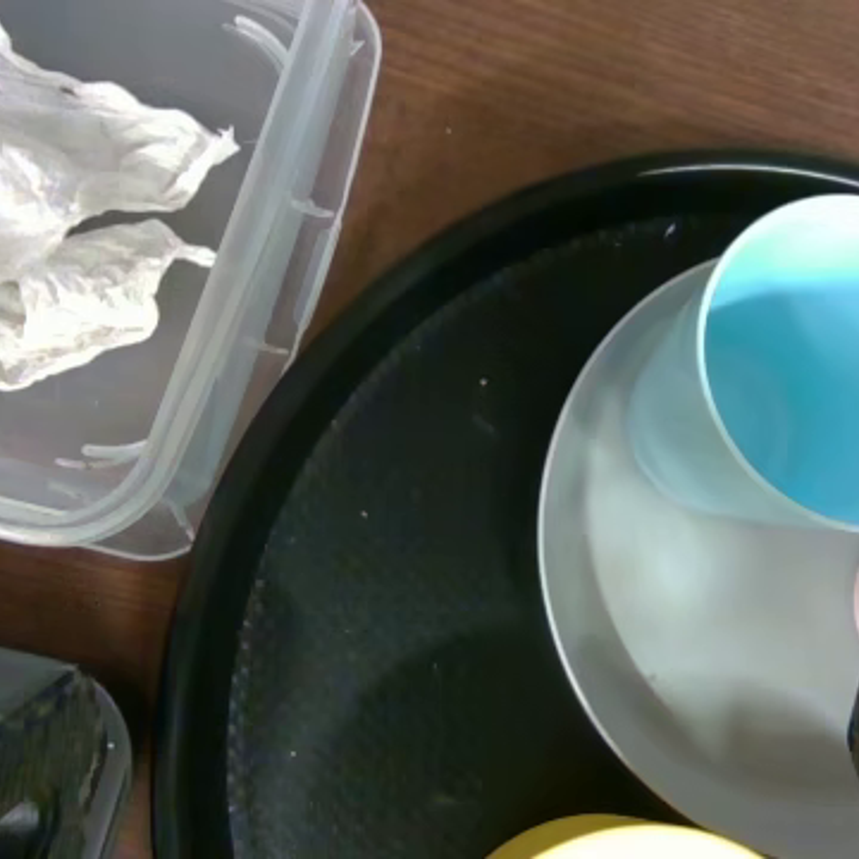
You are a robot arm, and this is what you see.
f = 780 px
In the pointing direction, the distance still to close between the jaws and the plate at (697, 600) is 0.127 m.
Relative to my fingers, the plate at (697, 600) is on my right.
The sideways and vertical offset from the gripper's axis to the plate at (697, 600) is 0.068 m to the right and 0.084 m down.
